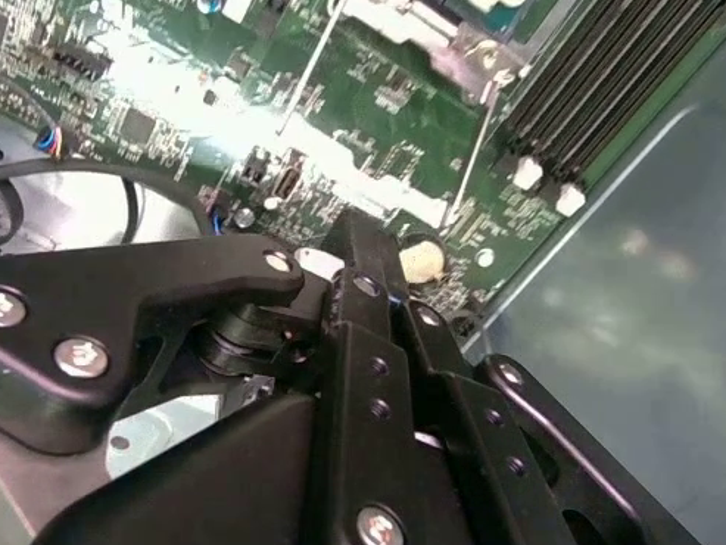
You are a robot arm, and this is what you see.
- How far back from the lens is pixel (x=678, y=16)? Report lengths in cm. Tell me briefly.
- Around 20.3 cm.
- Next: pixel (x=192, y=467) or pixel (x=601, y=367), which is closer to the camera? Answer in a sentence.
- Pixel (x=192, y=467) sits closer.
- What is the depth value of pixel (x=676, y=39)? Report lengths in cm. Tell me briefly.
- Estimated at 20.7 cm.
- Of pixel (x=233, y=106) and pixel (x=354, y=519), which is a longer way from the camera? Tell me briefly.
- pixel (x=233, y=106)
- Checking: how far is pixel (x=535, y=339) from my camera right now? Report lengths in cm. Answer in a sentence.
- That's 22.9 cm.
